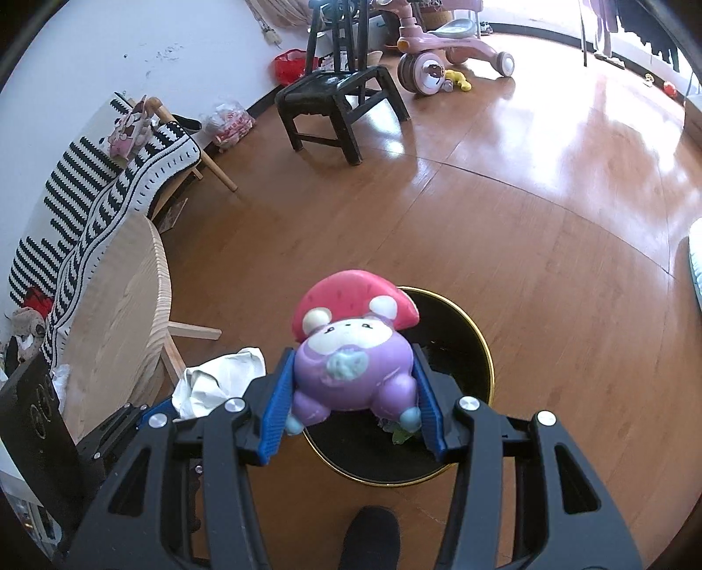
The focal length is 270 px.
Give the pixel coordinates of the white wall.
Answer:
[110,48]

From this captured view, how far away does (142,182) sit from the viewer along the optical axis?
0.75 metres

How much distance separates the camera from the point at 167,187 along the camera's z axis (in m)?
0.84

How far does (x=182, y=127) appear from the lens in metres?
0.80

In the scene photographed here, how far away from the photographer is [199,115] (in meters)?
1.33

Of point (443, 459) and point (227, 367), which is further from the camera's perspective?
point (227, 367)

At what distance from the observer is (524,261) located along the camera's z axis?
0.53 m

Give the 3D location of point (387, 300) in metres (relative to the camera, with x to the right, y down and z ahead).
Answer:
(0.016, 0.006, 0.119)

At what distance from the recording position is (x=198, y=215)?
1206 mm

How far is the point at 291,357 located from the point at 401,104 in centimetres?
108.3

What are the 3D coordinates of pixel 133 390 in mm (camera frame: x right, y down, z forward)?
(-212, 101, 182)

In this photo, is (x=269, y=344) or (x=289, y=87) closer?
(x=269, y=344)

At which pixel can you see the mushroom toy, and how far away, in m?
[351,351], 0.097 m

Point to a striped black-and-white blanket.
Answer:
(101,184)

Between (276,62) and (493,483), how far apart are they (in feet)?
7.60

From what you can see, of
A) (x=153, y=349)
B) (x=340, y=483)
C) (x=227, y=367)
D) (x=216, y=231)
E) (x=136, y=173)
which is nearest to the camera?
(x=227, y=367)

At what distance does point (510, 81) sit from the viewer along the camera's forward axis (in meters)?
0.87

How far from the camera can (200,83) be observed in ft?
3.95

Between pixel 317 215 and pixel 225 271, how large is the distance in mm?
394

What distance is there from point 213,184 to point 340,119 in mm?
953
